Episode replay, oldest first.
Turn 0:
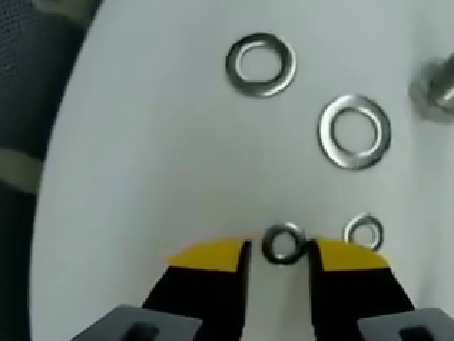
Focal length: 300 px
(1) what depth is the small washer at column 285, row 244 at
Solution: 12.9 cm.
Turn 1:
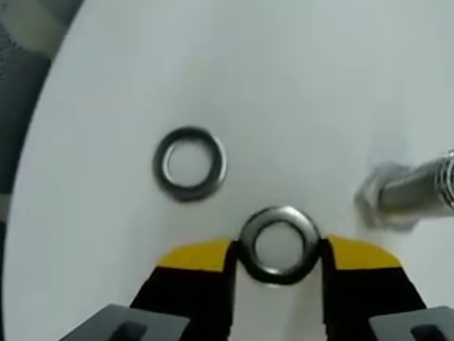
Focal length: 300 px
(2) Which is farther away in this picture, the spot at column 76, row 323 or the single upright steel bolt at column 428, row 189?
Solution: The spot at column 76, row 323.
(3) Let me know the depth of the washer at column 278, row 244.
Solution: 12.9 cm.
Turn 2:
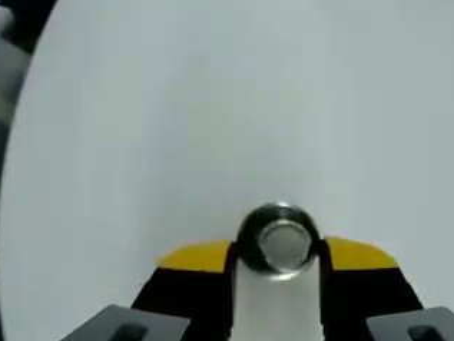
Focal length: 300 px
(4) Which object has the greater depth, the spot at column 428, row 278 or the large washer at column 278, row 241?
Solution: The spot at column 428, row 278.
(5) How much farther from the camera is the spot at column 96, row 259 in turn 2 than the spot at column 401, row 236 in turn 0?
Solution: 5.3 cm.
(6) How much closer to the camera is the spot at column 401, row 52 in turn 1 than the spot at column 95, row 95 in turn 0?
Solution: 2.2 cm.
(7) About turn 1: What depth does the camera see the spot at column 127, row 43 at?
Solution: 16.3 cm.
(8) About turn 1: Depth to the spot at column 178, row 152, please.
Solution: 14.5 cm.
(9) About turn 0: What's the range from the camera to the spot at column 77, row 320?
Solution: 13.8 cm.
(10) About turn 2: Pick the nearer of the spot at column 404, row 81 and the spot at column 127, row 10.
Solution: The spot at column 404, row 81.
